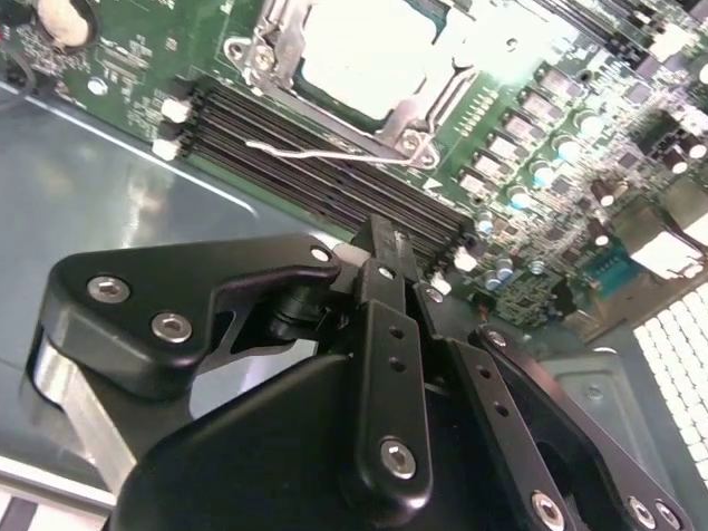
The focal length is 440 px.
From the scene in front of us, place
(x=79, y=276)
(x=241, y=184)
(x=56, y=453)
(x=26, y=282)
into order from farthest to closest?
1. (x=241, y=184)
2. (x=26, y=282)
3. (x=56, y=453)
4. (x=79, y=276)

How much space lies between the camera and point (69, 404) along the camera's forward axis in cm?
7.0

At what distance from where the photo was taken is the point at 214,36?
180mm

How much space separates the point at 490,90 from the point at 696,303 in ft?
0.403

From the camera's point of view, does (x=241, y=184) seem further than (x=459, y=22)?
Yes

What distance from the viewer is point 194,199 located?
21.1 cm

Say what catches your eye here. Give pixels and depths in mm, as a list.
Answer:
- green motherboard (554, 145): 190 mm
- metal-framed socket (415, 137): 190 mm
- cpu (370, 49): 168 mm

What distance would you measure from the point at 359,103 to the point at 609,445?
0.484ft

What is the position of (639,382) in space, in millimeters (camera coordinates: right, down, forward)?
(123, 50, 189)

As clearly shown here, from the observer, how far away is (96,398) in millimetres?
65

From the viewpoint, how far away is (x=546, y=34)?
0.164 m

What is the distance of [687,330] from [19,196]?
0.271 meters

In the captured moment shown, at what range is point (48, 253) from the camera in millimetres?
157

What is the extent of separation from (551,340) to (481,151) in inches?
4.66

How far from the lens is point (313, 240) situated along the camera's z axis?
0.375ft

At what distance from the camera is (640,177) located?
0.195 meters

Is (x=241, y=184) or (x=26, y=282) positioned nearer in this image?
(x=26, y=282)

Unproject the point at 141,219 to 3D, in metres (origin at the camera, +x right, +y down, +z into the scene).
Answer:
(-0.091, -0.020, 0.187)
